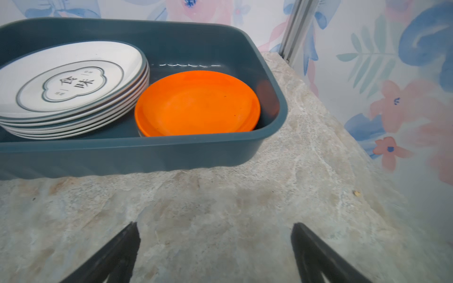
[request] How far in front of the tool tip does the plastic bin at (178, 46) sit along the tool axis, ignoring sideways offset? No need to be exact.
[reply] 11 in in the pointing direction.
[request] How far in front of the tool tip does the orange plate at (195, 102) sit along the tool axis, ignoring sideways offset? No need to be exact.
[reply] 6 in in the pointing direction.
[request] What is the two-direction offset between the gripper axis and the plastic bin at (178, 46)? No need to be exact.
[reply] Shift 3 in left and 4 in up.
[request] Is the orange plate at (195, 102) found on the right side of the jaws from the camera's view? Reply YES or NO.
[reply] NO
